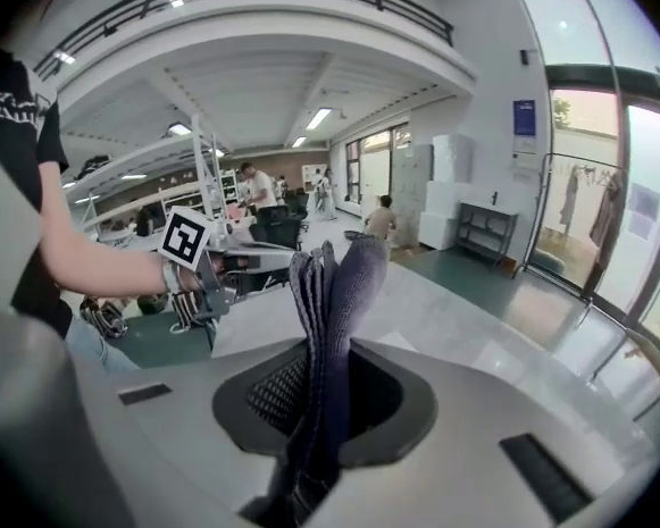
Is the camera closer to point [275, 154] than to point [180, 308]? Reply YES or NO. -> NO
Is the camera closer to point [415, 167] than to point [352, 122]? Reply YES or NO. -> YES
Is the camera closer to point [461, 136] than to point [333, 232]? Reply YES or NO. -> YES
